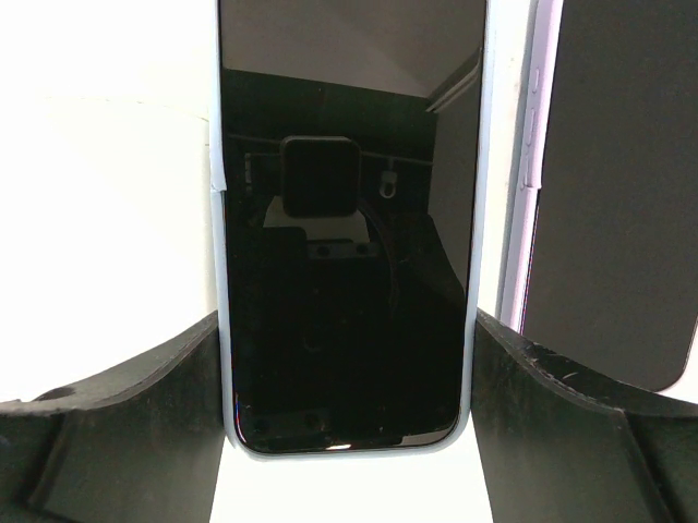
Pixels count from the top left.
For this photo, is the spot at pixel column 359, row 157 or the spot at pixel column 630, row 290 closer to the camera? The spot at pixel column 359, row 157.
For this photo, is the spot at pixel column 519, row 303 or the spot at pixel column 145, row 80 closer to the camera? The spot at pixel column 145, row 80.
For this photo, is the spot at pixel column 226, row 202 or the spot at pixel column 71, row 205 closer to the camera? The spot at pixel column 226, row 202.
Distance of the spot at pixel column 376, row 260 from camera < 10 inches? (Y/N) Y.
